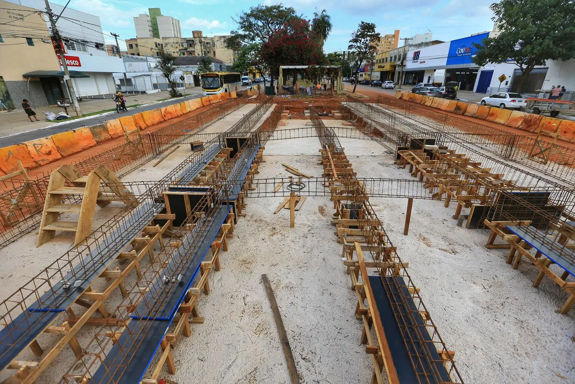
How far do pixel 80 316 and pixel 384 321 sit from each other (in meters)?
5.41

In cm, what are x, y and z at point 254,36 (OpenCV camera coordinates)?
(-551, -2565, 4534)

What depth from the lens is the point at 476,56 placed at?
92.6 feet

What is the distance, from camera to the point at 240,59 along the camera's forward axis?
1791 inches

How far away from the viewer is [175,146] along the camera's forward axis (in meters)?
16.1

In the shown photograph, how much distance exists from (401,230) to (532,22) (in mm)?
27366

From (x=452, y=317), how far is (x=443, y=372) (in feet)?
5.49

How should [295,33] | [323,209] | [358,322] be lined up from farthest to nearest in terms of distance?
[295,33] > [323,209] > [358,322]

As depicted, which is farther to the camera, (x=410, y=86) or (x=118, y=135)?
(x=410, y=86)

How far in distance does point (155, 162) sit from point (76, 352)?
410 inches

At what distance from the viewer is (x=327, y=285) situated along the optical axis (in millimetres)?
5836

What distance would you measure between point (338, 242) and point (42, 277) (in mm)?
6973

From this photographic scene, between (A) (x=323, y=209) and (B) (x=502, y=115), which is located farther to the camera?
(B) (x=502, y=115)

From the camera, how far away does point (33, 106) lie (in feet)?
92.6

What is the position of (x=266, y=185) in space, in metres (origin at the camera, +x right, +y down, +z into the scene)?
(-0.79, -0.25, 10.52)

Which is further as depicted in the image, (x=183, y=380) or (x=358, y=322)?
(x=358, y=322)

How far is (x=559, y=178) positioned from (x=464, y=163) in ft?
10.8

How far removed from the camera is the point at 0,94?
998 inches

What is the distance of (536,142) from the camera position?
13.0m

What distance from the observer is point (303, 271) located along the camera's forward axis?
6219 mm

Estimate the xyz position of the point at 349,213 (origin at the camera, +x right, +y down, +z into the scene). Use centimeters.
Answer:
(165, 55, 725)

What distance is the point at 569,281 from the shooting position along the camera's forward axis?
18.3ft

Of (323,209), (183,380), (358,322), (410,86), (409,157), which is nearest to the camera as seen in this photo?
(183,380)
